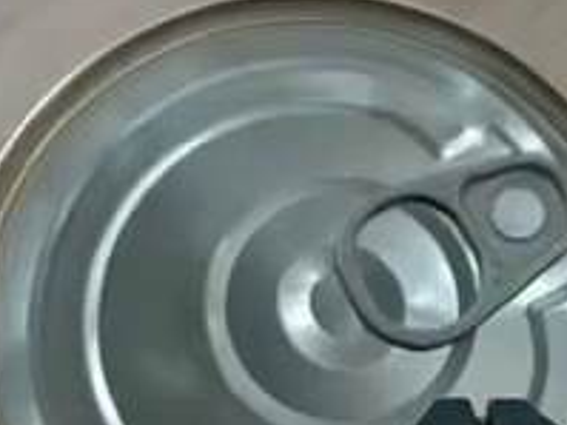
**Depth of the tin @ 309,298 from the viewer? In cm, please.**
12.0cm

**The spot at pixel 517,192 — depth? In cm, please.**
12.0cm

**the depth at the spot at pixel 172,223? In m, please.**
0.123m

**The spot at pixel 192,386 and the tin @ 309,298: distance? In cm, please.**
1.9cm

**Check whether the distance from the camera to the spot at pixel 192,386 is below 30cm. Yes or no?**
Yes

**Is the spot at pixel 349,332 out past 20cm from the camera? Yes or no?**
No

